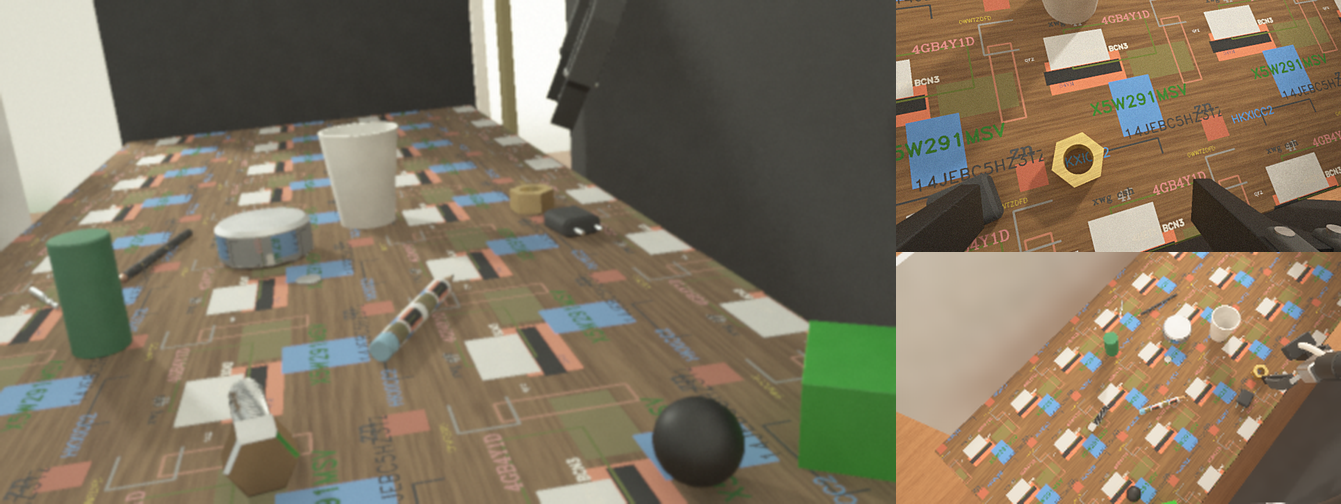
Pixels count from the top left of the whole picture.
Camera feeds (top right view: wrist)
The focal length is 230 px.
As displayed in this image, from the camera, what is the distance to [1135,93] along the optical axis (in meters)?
0.230

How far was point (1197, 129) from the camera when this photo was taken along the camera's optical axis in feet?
0.756

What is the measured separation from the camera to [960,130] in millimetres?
196

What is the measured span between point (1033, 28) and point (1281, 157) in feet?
0.905

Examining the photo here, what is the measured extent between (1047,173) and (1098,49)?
0.130m

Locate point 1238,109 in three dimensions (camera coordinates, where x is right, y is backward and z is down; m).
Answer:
(0.121, -0.243, -0.017)

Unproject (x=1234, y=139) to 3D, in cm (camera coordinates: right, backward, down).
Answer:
(11.3, -23.4, 1.3)

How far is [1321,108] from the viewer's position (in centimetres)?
25.9

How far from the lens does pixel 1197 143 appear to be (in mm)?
227

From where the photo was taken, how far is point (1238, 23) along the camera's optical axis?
10.69 inches

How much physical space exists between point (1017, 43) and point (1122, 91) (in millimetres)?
111

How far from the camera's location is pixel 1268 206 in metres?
0.222

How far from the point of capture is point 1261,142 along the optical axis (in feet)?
0.780

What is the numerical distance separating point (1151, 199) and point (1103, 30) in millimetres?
172

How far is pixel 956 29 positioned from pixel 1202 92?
24.5cm

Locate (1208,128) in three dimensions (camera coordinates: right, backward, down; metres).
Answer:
(0.087, -0.232, 0.003)

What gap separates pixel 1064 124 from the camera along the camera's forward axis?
211mm
